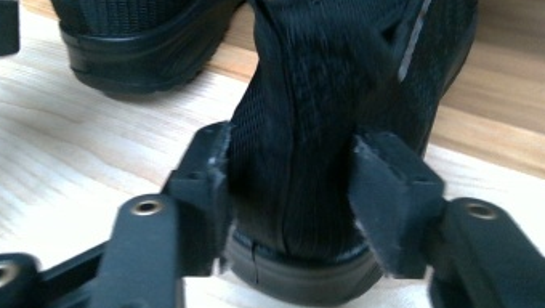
Query: How far is point (353,79) from where the picture was taken?
Result: Depth: 9.0 centimetres.
Query: How far is point (353,0) from me, looking through this camera?
Result: About 13.0 centimetres from the camera.
Query: Point (167,109) vs point (476,116): is the first one nearer the camera? Return a boolean.
Result: false
Query: How far back from the lens is point (252,162)?
Result: 9.7 centimetres.
Query: does point (169,114) exceed 30 centimetres in distance from the camera
Return a boolean.
Result: false
